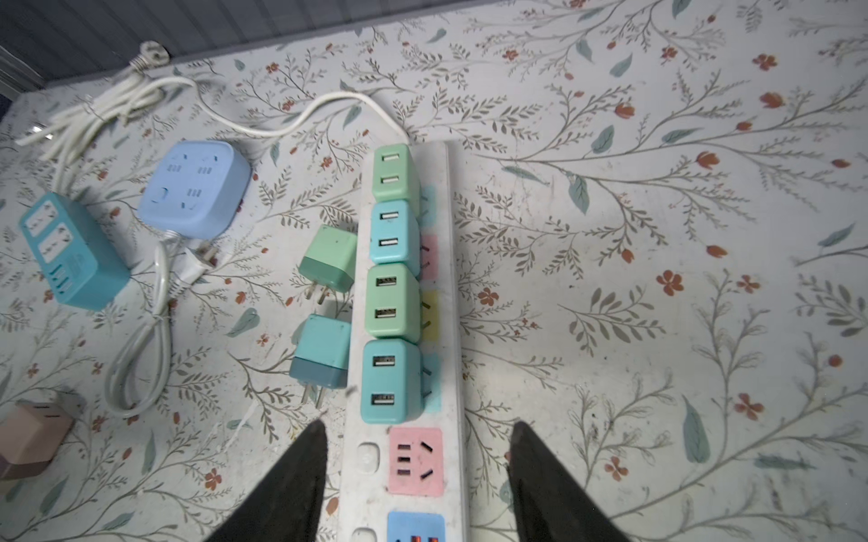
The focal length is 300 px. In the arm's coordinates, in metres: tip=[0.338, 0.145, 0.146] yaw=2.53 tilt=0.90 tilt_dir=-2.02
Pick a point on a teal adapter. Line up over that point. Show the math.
Teal adapter: pixel (390, 356)
Spot straight below the gripper: (449, 422)
Error right in the image ≈ -0.026 m
Error up in the image ≈ 0.032 m
Image right, in the arm's axes = (cos(yaw), sin(yaw)) = (cos(2.53), sin(2.53)) = (-0.819, 0.574)
Image up, in the arm's axes = (-sin(yaw), cos(yaw)) = (-0.574, -0.819)
Move = error right * image right + error up * image up = -0.026 * (-0.819, 0.574) + 0.032 * (-0.574, -0.819) = (0.003, -0.041) m
Target = tip + move = (0.338, 0.145) + (0.003, -0.041) = (0.341, 0.104) m
Length of the move = sqrt(0.003^2 + (-0.041)^2) = 0.041 m
Lined up to begin with (within 0.02 m)? 0.041 >= 0.02, so no
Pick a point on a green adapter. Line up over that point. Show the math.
Green adapter: pixel (393, 311)
Spot straight below the gripper: (449, 422)
Error right in the image ≈ -0.025 m
Error up in the image ≈ 0.055 m
Image right, in the arm's axes = (cos(yaw), sin(yaw)) = (cos(2.53), sin(2.53)) = (-0.819, 0.574)
Image up, in the arm's axes = (-sin(yaw), cos(yaw)) = (-0.574, -0.819)
Move = error right * image right + error up * image up = -0.025 * (-0.819, 0.574) + 0.055 * (-0.574, -0.819) = (-0.011, -0.059) m
Target = tip + move = (0.338, 0.145) + (-0.011, -0.059) = (0.327, 0.086) m
Length of the move = sqrt((-0.011)^2 + (-0.059)^2) = 0.060 m
Lined up to begin with (within 0.02 m)? 0.060 >= 0.02, so no
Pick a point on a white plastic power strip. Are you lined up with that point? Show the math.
White plastic power strip: pixel (369, 501)
Spot straight below the gripper: (449, 422)
Error right in the image ≈ -0.051 m
Error up in the image ≈ -0.041 m
Image right, in the arm's axes = (cos(yaw), sin(yaw)) = (cos(2.53), sin(2.53)) = (-0.819, 0.574)
Image up, in the arm's axes = (-sin(yaw), cos(yaw)) = (-0.574, -0.819)
Move = error right * image right + error up * image up = -0.051 * (-0.819, 0.574) + (-0.041) * (-0.574, -0.819) = (0.065, 0.004) m
Target = tip + move = (0.338, 0.145) + (0.065, 0.004) = (0.403, 0.149) m
Length of the move = sqrt(0.065^2 + 0.004^2) = 0.065 m
Lined up (within 0.02 m)? 0.065 >= 0.02, so no
